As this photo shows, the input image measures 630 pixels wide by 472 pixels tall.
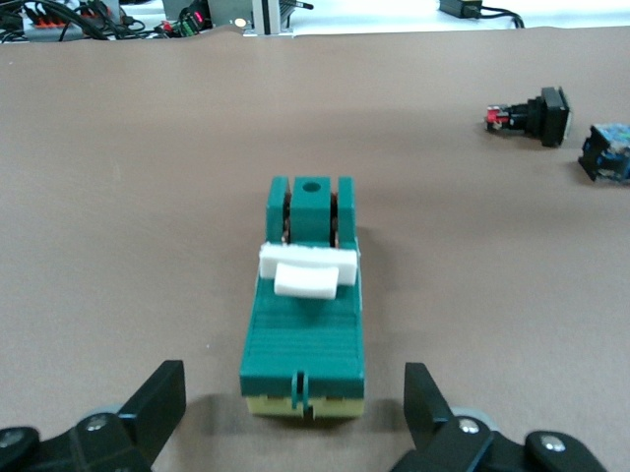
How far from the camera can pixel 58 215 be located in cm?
25.4

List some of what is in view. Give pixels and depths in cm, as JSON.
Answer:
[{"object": "white lever", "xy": [308, 271], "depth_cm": 15.5}]

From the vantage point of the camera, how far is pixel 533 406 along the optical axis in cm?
15.0

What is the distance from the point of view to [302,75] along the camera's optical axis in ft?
1.537

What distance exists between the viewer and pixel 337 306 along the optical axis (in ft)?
0.501

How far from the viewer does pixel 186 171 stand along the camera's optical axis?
29.6 centimetres

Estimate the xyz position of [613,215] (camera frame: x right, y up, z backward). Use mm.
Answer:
(191, 16, -244)

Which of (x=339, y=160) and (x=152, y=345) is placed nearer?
(x=152, y=345)

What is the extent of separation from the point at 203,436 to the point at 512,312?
0.493 ft

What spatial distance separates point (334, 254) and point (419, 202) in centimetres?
12.1

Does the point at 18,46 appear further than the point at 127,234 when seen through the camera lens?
Yes

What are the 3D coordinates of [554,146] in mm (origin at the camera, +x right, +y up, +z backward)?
(198, 79, -317)

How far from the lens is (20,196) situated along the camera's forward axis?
0.894ft

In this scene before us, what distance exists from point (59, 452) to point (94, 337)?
85 millimetres

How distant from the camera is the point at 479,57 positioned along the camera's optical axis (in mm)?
518

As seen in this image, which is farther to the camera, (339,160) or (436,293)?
(339,160)

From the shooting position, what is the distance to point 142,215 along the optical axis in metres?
0.252

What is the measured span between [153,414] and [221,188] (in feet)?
0.593
